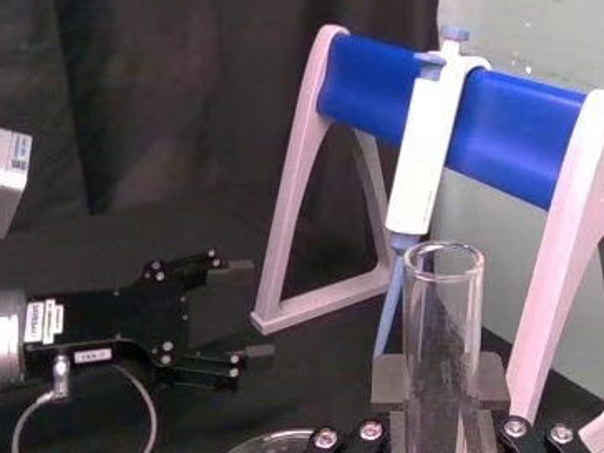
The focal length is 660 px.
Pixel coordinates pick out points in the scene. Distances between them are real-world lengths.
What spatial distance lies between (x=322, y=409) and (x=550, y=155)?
28.8 cm

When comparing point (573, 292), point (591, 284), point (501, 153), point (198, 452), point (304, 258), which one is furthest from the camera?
point (591, 284)

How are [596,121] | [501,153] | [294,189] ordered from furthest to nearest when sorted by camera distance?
[294,189], [501,153], [596,121]

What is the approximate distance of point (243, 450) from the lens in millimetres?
331

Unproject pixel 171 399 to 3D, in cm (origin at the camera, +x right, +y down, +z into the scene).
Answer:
(-10.1, 13.6, 55.1)

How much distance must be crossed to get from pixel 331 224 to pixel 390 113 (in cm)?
57.1

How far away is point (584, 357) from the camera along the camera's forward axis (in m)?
0.90

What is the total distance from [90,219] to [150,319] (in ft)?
1.48

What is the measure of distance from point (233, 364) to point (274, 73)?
54.6 centimetres

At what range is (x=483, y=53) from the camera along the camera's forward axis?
35.51 inches

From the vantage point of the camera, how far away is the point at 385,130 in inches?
19.11

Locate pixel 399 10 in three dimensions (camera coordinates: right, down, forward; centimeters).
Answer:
(13.8, -31.0, 90.6)

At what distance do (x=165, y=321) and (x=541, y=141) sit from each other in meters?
0.27

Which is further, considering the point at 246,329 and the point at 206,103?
the point at 206,103

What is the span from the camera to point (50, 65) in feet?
2.55

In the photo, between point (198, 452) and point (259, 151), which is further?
point (259, 151)

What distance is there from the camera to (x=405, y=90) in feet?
1.52

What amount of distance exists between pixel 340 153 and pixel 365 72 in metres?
0.49

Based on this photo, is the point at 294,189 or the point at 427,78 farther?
the point at 294,189

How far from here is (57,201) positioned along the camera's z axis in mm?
846

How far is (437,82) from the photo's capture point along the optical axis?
1.313 ft

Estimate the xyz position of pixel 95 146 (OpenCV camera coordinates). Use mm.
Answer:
(-255, -101, 845)

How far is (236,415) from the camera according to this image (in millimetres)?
535
